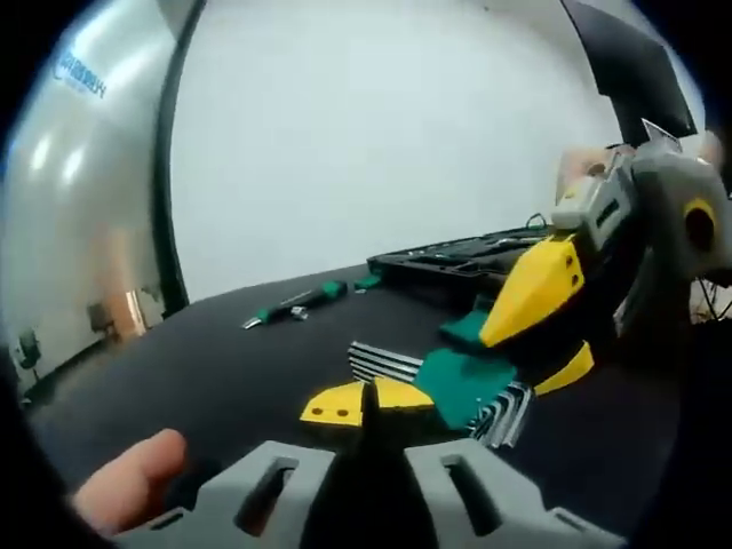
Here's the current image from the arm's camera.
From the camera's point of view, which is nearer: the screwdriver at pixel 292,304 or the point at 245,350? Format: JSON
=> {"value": "point at 245,350"}
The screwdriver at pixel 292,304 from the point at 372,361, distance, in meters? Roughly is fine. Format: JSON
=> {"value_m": 0.18}
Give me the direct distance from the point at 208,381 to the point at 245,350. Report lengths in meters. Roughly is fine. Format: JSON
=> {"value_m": 0.06}
